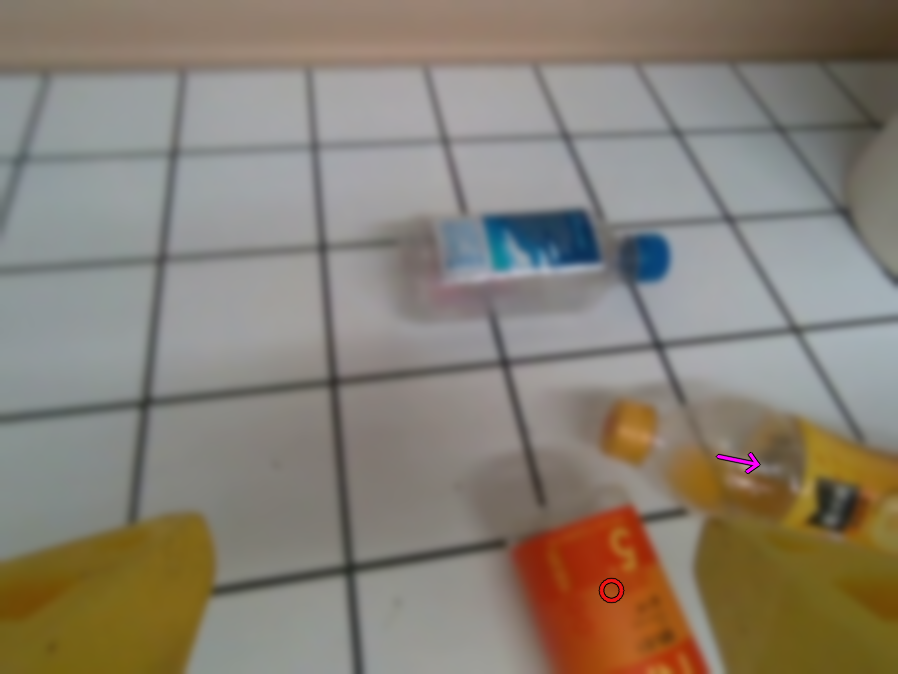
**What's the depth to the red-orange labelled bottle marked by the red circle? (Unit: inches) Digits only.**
8.2

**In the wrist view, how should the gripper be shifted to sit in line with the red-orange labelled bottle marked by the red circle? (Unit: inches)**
right: 2.4 / down: 4.1

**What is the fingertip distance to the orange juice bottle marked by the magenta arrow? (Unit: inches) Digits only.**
8.4

